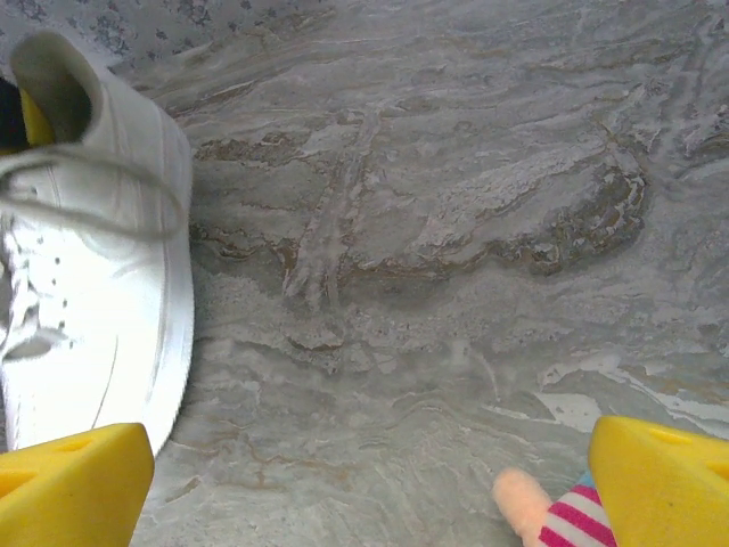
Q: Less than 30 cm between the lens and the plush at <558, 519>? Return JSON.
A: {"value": true}
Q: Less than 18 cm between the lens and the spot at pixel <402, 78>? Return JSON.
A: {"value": false}
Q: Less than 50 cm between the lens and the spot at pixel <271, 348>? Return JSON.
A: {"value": true}
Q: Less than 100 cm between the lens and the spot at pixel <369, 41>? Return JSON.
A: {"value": true}
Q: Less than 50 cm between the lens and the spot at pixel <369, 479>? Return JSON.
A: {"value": true}
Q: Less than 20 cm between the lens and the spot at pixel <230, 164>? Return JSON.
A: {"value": false}
